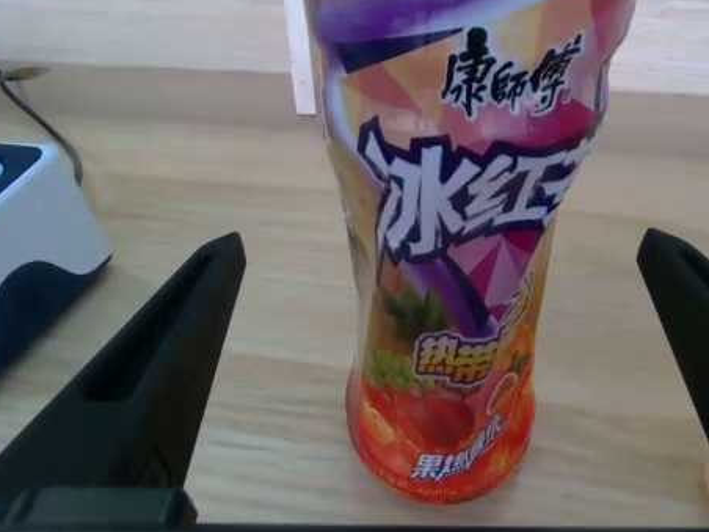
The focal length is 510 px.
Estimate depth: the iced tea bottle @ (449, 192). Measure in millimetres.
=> 91
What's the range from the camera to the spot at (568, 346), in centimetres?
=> 21.7
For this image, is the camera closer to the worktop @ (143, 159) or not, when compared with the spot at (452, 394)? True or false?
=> False
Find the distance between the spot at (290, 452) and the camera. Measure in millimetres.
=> 188
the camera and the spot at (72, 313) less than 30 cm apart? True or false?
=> True
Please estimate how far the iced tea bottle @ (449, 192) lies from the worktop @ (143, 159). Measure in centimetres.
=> 34.9
